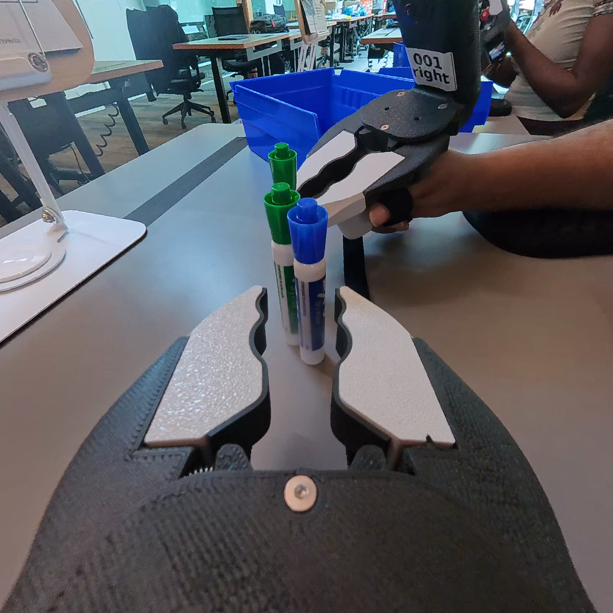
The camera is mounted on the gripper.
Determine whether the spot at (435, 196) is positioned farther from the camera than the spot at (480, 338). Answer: Yes
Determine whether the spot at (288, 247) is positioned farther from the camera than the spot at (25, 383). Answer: No
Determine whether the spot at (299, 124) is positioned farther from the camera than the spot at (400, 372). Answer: Yes
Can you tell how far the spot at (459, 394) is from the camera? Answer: Around 7.5 cm
